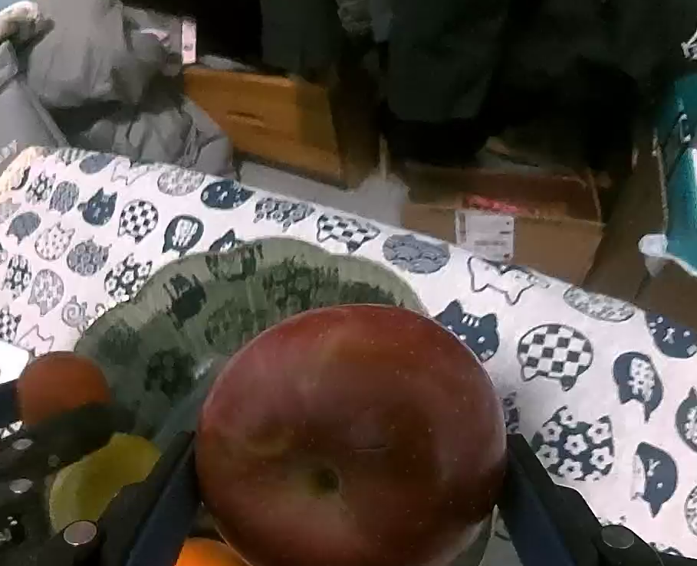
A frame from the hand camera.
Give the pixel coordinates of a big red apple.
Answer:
(349,449)
